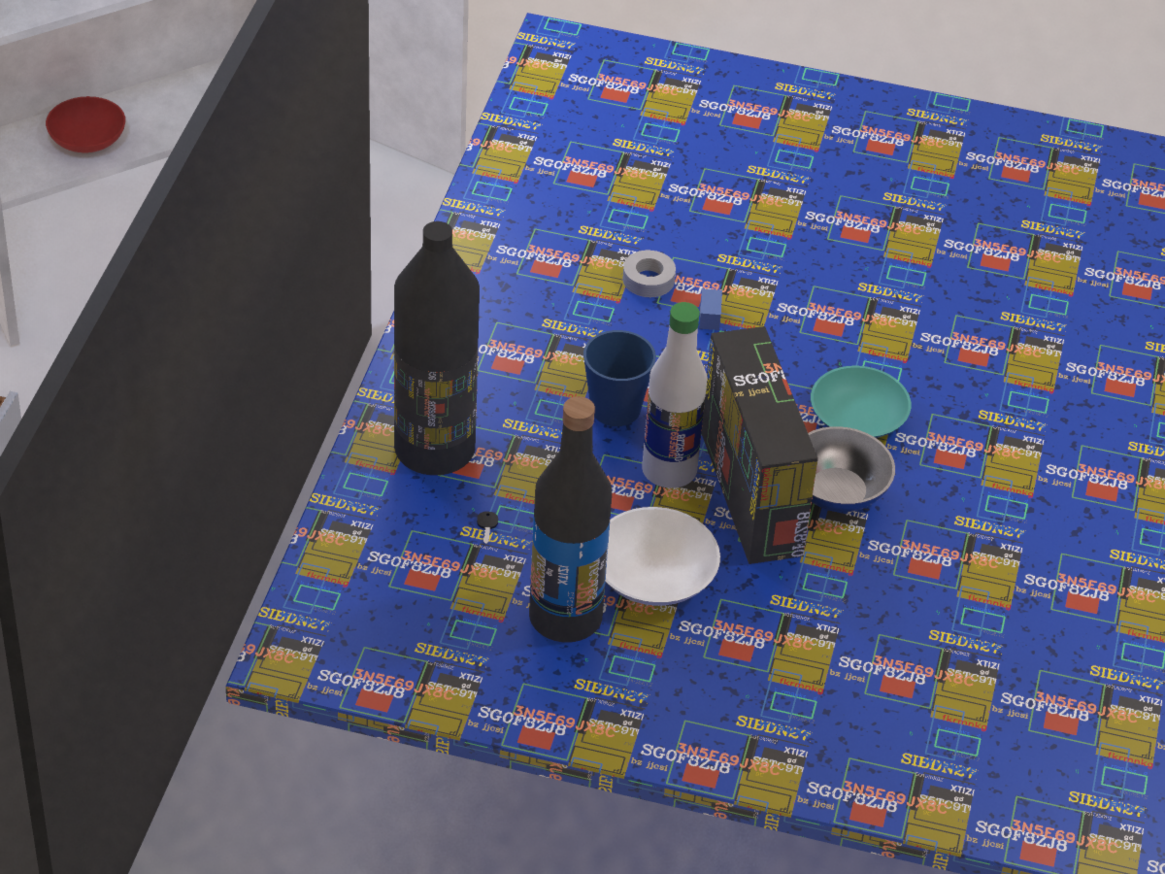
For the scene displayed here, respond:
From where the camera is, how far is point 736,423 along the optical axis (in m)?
2.970

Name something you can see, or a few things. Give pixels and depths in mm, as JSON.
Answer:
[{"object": "bowl", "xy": [861, 400], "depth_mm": 3171}, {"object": "box", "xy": [758, 445], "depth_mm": 2910}]

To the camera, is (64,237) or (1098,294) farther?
(64,237)

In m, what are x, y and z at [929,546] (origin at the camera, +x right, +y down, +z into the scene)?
(0.368, 0.116, 3.028)

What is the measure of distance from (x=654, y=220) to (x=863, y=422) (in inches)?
15.69

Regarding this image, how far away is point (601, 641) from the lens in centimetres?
291.4

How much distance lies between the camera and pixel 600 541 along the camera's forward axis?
2.821m

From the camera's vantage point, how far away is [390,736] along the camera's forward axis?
2.842 metres

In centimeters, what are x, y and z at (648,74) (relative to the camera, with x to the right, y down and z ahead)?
(8.2, -45.3, 356.6)

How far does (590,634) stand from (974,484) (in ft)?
1.565

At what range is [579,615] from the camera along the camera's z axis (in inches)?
113.53

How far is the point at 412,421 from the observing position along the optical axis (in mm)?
3018

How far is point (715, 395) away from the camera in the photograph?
9.987 feet

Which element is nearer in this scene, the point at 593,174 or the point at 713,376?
the point at 713,376

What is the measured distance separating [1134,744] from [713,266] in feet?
2.614

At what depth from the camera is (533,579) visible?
2878mm

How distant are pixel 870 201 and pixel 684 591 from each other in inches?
26.78

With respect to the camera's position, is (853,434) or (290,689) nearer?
(290,689)
